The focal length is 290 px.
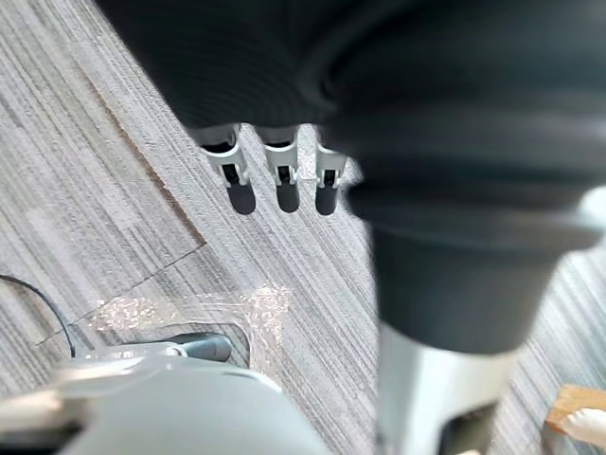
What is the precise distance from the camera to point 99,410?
13.6cm

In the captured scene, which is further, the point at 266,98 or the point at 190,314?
the point at 190,314

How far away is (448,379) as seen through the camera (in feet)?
0.230

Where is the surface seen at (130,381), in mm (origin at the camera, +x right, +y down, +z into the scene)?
(-102, 82, 163)

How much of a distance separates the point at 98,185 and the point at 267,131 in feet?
1.746

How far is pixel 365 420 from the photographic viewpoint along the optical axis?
57.4cm

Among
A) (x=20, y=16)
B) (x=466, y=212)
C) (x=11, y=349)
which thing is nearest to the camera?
(x=466, y=212)

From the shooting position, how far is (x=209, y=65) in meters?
0.066

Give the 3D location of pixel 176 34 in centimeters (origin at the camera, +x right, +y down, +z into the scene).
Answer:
(-2.9, -4.3, 6.1)

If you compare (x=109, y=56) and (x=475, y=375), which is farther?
(x=109, y=56)

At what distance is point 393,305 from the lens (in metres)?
0.072

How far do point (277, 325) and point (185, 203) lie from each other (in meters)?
0.290

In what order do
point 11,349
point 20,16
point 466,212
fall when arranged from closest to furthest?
point 466,212, point 11,349, point 20,16

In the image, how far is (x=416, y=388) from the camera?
73 millimetres

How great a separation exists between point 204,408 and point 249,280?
0.408 metres

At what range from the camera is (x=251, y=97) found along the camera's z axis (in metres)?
0.072

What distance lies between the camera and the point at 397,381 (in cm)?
7.6

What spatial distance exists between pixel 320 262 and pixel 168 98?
1.695 ft

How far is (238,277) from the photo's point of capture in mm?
542

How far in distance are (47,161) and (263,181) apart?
1.226 ft

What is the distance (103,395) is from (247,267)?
0.403 m

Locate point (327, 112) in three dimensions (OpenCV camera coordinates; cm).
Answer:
(0.4, -2.9, 6.7)
